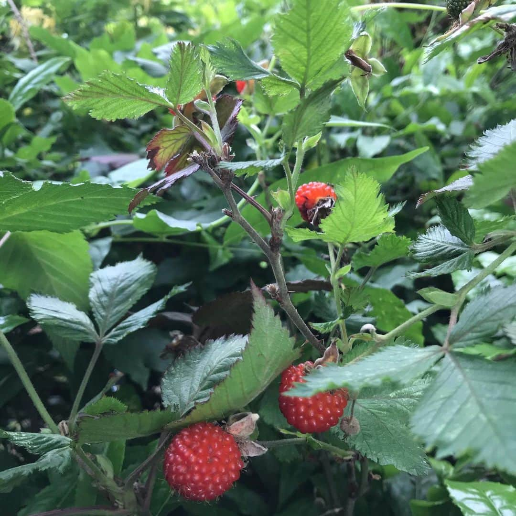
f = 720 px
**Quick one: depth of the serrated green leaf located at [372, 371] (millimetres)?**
Approx. 132 millimetres

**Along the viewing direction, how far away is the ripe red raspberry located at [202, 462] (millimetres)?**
Approx. 154 millimetres

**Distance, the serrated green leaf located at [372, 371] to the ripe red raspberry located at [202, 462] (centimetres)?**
Approx. 4.5 centimetres

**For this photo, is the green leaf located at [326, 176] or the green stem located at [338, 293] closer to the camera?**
The green stem

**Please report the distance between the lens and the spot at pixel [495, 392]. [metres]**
Approx. 0.127 metres

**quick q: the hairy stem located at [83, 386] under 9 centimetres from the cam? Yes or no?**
No

